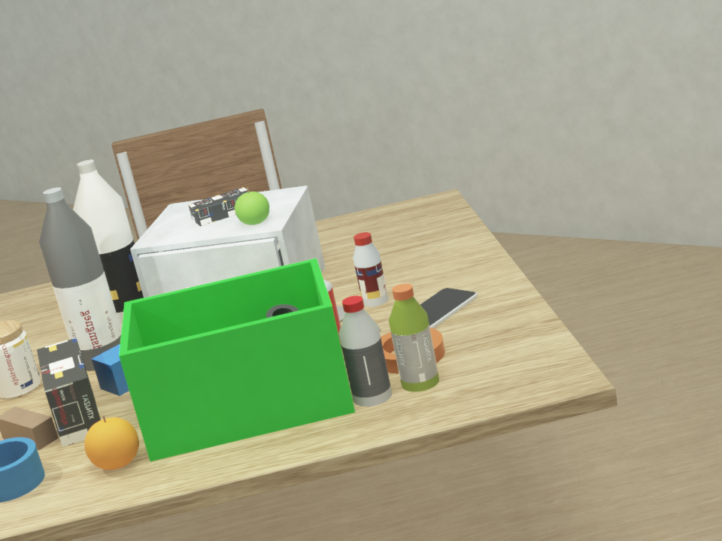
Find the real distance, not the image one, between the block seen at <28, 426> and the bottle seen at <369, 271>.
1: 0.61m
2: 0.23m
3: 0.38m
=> 1
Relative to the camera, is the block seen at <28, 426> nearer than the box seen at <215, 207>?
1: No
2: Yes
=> 2
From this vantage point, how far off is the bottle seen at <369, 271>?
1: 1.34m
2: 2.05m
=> 2
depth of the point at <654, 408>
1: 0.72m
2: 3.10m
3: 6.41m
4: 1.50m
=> 2
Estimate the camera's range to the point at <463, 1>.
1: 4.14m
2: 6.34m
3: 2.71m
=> 1
